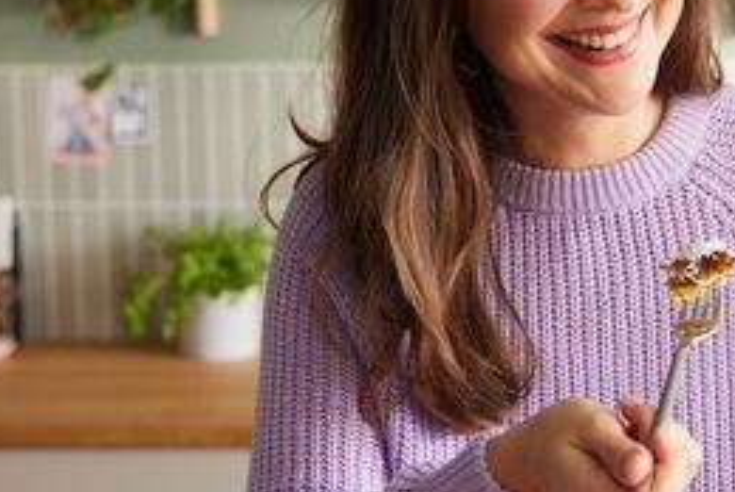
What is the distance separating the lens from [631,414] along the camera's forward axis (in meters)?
1.10

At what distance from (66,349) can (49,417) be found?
424mm

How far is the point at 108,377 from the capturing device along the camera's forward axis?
316 centimetres

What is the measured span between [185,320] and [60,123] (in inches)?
16.7

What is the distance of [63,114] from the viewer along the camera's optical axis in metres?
3.36

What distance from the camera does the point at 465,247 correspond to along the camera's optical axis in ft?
4.46

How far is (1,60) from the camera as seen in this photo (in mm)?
3357

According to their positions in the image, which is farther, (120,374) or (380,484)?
(120,374)

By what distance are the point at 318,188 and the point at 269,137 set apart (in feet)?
6.33

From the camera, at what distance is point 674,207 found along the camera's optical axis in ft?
4.62

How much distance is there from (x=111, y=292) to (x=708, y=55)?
6.89ft

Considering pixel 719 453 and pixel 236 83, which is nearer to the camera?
pixel 719 453

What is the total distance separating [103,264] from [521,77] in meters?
2.21

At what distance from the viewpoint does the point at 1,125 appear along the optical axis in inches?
133

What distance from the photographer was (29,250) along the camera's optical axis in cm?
341

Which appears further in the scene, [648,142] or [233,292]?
[233,292]

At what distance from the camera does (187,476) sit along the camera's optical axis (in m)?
2.93

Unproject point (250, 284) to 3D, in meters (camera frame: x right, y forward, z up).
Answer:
(-0.20, 3.20, -0.06)

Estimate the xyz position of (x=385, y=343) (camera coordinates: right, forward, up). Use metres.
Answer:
(0.01, 1.33, -0.07)

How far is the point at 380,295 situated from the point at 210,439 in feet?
5.23

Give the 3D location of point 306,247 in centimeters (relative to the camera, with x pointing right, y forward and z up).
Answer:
(-4, 137, 0)
